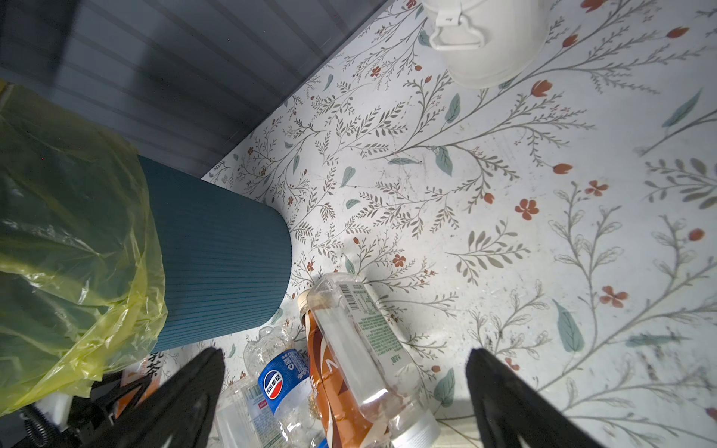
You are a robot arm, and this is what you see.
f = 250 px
checking depth order, the point at (112, 287) or the point at (151, 120) nearer the camera? Answer: The point at (112, 287).
Compute the depth of the point at (363, 254) in camera coordinates. Answer: 0.314 m.
What's the depth of the point at (292, 297) in this frame? Answer: 0.375 m.
Find the distance between the point at (577, 285) and the camera. Answer: 0.191 m.
Could you estimate how far the point at (86, 274) is from the camera? Answer: 0.182 m.
What's the range from the camera to the point at (95, 77)? Answer: 0.408 m.
